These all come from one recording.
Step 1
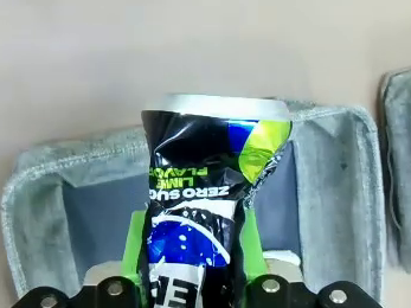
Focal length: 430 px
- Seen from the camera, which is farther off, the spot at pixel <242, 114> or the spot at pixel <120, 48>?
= spot at pixel <120, 48>
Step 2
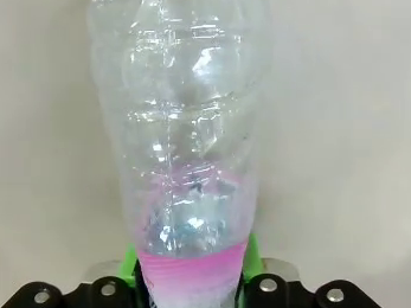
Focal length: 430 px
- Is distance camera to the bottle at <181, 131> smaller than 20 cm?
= yes
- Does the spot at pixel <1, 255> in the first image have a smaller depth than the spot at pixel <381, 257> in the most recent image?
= no
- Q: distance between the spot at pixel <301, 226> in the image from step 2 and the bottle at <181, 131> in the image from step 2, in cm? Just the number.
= 10
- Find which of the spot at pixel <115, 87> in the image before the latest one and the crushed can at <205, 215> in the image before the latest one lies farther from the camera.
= spot at pixel <115, 87> in the image before the latest one
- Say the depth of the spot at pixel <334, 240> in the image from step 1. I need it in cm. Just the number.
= 39
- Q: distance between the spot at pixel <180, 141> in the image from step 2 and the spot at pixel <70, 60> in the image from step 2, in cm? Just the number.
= 7
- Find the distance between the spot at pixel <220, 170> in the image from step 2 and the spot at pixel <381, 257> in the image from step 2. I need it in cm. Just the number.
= 13
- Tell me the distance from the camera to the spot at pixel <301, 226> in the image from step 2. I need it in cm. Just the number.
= 19
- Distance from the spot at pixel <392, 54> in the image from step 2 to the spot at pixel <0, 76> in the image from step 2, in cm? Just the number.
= 16
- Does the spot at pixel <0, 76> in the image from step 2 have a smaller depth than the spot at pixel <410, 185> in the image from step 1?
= yes
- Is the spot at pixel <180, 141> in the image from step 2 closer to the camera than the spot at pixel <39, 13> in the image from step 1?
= yes
